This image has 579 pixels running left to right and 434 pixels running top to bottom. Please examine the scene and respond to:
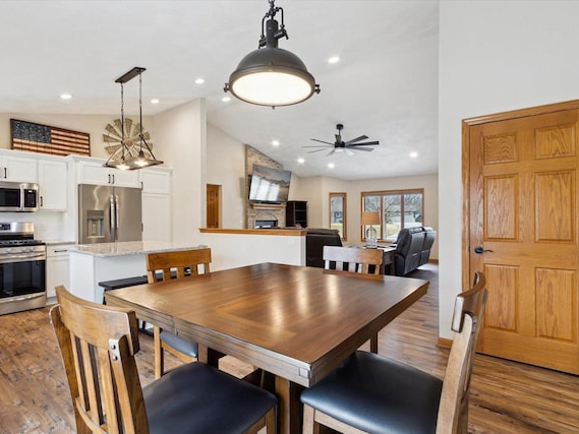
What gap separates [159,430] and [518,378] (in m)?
2.54

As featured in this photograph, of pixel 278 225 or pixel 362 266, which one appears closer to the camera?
pixel 362 266

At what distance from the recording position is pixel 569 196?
2.43m

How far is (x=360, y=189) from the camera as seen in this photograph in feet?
34.0

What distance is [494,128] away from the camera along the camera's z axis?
271 centimetres

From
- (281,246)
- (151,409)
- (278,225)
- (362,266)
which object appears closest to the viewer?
(151,409)

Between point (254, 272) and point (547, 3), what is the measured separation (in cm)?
300

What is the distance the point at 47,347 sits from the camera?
296 cm

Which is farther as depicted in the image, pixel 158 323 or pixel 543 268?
pixel 543 268

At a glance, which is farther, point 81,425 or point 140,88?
point 140,88

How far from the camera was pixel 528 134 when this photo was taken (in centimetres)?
257

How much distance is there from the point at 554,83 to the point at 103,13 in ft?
11.7

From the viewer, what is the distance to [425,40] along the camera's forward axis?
414cm

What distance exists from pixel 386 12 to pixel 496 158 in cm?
193

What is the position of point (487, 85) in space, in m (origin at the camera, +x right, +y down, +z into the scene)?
(1.68, -1.11, 2.74)

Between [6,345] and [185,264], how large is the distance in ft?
7.61

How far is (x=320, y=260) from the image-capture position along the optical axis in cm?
563

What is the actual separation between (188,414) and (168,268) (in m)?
1.11

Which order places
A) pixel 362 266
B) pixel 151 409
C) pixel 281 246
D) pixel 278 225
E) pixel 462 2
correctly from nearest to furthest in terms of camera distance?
pixel 151 409 → pixel 362 266 → pixel 462 2 → pixel 281 246 → pixel 278 225

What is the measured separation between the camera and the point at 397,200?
9.79 meters

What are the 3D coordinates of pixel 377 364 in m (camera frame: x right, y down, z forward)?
(0.38, 0.64, 1.41)

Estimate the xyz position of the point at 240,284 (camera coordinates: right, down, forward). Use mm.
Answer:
(-272, 374, 1800)

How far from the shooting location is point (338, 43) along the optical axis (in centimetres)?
393
